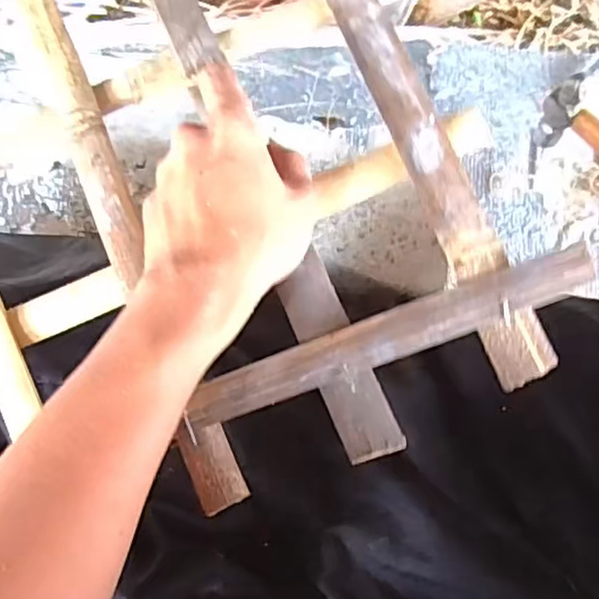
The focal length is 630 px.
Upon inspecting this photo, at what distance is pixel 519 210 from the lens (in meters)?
0.675

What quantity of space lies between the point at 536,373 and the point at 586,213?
389mm

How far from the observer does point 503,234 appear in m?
0.667

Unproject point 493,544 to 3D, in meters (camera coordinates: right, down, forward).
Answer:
(0.125, 0.161, 0.395)

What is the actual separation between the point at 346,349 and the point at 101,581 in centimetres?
17.1

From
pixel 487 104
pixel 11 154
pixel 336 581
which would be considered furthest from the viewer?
pixel 487 104

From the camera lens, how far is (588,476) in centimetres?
38.8

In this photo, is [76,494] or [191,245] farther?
[191,245]

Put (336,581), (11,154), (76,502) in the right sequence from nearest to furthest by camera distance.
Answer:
(76,502) < (336,581) < (11,154)

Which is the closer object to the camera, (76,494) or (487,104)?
(76,494)

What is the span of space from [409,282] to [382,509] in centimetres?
20.3

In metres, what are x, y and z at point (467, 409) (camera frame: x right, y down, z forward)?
(0.111, 0.078, 0.425)

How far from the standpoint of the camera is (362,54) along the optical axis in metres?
0.399

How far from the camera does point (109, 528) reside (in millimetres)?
261

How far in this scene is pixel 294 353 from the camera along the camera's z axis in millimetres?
340

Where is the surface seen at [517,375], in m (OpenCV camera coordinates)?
(0.114, 0.044, 0.342)

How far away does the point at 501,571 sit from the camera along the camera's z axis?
0.388 m

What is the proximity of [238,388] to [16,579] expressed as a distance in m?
0.147

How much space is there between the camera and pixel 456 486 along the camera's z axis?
410mm

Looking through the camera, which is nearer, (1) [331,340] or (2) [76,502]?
(2) [76,502]

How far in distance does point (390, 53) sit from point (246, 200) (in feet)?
0.447

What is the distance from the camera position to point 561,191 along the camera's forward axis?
67.9cm

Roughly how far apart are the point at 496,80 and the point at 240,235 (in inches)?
19.72
